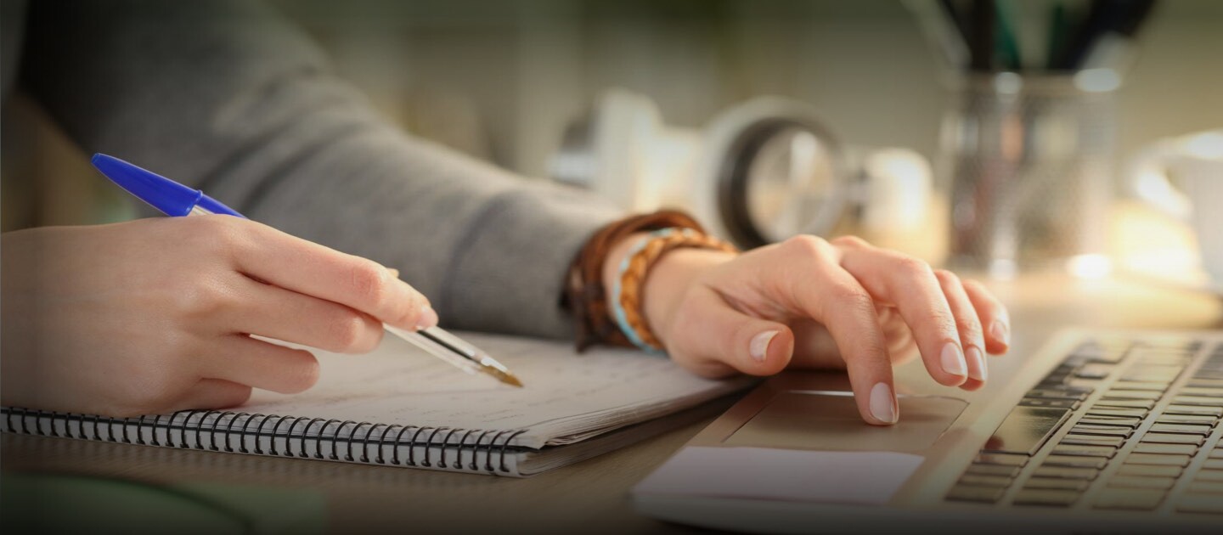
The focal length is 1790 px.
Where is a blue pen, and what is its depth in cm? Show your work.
Position in the image: (209, 205)
Edges: (96, 154), (521, 385)
Apparent size = sqrt((521 - 96)^2 + (385 - 154)^2) = 484 px
True size: about 14.3 cm
Depth = focal length * true size / apparent size = 1790 * 14.3 / 484 = 52.9 cm
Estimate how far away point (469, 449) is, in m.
0.50
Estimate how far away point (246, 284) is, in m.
0.53
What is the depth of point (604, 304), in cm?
67.6
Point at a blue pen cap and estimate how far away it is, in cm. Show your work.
Position in the image: (157, 188)
Edges: (91, 160), (241, 216)
Apparent size = sqrt((241 - 91)^2 + (216 - 160)^2) = 160 px
True size: about 4.7 cm
Depth = focal length * true size / apparent size = 1790 * 4.7 / 160 = 52.6 cm
